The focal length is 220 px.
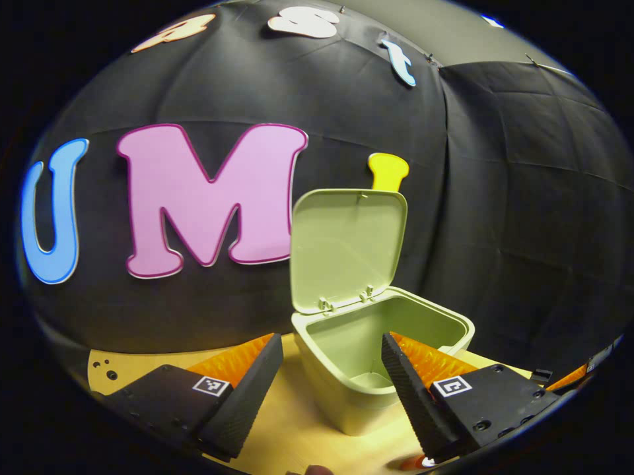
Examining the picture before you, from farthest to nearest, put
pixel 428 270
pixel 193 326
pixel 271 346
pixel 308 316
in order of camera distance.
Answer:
pixel 428 270, pixel 193 326, pixel 308 316, pixel 271 346

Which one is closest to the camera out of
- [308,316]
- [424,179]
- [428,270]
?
[308,316]

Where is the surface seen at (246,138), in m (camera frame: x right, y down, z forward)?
(-0.130, -0.201, 0.327)

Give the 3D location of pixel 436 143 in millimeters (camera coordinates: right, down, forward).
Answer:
(421, -390, 598)

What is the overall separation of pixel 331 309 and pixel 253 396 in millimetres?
239

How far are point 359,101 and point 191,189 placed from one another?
0.436 metres

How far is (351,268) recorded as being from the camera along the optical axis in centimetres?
30.5

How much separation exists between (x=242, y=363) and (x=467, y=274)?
84.2 cm

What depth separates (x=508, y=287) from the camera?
1.696 ft

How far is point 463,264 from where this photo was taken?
665 millimetres

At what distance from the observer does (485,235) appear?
0.605 meters

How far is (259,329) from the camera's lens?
18.58 inches

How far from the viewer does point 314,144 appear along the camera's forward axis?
0.395 m

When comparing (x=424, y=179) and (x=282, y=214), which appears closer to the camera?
(x=282, y=214)

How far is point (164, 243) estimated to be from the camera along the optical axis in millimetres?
304

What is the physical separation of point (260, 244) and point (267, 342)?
0.972 ft

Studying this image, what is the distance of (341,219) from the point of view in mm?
274

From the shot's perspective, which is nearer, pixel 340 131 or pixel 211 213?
pixel 211 213

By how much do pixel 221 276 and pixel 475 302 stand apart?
0.867 meters

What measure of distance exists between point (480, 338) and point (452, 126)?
98.2cm

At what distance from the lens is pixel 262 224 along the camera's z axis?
393mm

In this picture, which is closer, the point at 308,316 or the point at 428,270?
the point at 308,316

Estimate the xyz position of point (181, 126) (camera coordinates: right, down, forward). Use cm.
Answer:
(-23.5, -21.5, 25.8)
